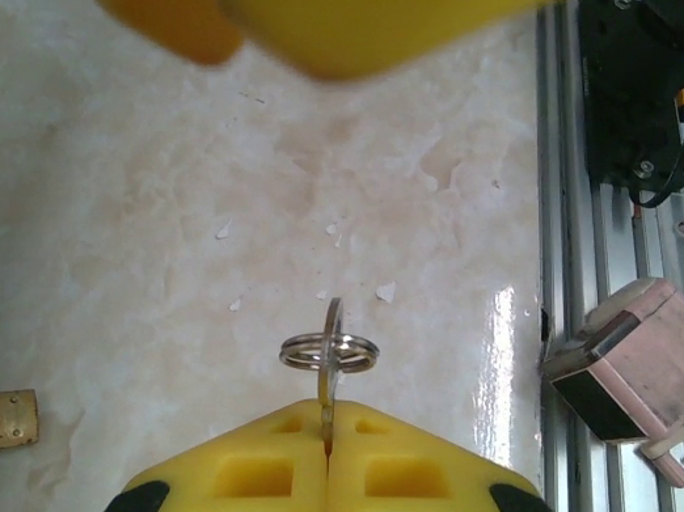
Operator: What distance separates the key located at (328,384) from the camera?
[A] 3 in
[B] 5 in
Robot: [A]
Operator: The key located at (328,384) to the padlock located at (9,418), how far?
[A] 6 in
[B] 19 in
[C] 10 in
Robot: [C]
Operator: Which one is deeper in the image, the padlock located at (9,418) or the spot at pixel (100,85)?
[A] the padlock located at (9,418)
[B] the spot at pixel (100,85)
Robot: [B]
Operator: What's the z-distance of the bench located at (109,185) from the camera?
[A] 14 in
[B] 4 in
[C] 6 in
[D] 9 in
Robot: [A]
Operator: Of the spot at pixel (613,221) and the spot at pixel (674,322), which one is farther from the camera?
[A] the spot at pixel (674,322)
[B] the spot at pixel (613,221)
Robot: [B]
